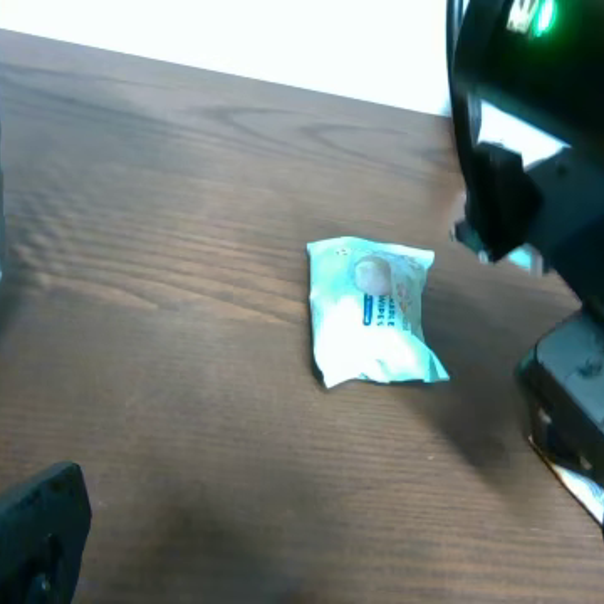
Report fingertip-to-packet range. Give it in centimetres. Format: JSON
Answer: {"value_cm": 22.7}
